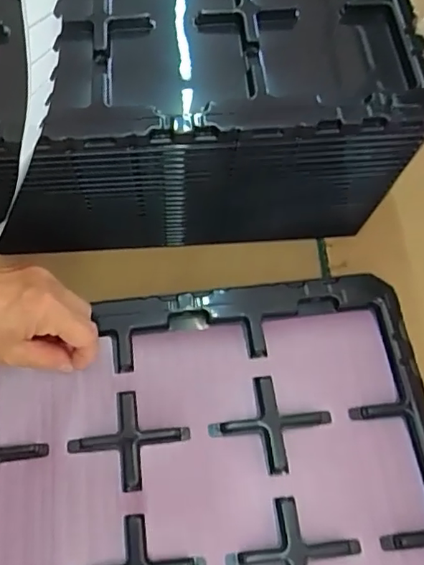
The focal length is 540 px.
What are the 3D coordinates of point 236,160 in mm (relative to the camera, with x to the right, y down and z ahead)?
(16, -82, 358)

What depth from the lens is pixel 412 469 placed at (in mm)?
421

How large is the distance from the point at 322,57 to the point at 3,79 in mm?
318

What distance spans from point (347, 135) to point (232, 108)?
0.248 feet

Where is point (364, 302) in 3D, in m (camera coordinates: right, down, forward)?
(0.121, 0.014, 0.456)

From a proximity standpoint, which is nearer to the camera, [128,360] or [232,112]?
[232,112]

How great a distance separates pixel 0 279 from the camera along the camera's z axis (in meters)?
0.37

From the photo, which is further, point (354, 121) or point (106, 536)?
point (106, 536)

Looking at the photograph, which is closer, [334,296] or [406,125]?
[406,125]

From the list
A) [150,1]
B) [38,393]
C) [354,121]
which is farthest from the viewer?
[38,393]

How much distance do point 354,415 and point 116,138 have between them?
0.887 ft

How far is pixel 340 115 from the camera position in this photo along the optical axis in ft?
1.09

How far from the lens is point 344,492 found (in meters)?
0.42

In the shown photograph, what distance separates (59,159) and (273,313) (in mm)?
215

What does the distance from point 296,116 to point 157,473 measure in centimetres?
26.9

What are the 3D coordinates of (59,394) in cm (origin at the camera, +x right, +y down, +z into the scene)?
(-11.8, 8.4, 42.5)

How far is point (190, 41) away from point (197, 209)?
128mm

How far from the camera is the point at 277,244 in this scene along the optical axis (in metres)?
0.49

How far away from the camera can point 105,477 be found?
41.3 centimetres

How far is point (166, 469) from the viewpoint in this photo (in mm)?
415

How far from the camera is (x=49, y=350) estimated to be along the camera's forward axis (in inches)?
15.77

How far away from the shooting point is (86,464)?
0.41 metres

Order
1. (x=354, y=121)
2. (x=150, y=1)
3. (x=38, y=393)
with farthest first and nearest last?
1. (x=38, y=393)
2. (x=150, y=1)
3. (x=354, y=121)
